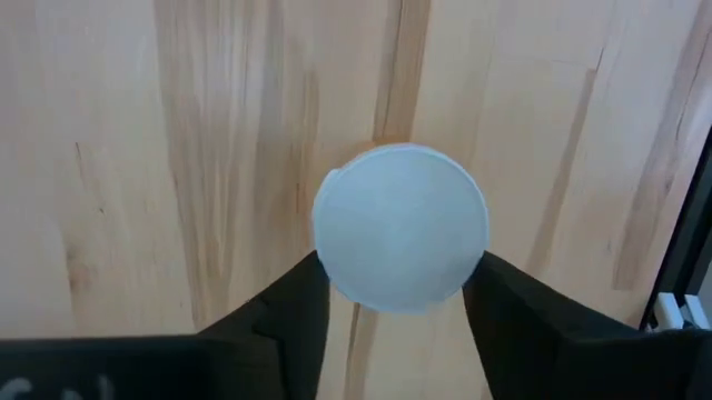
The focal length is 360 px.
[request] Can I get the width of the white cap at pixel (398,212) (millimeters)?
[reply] 44 millimeters
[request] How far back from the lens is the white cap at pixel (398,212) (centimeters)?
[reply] 9.0 centimeters
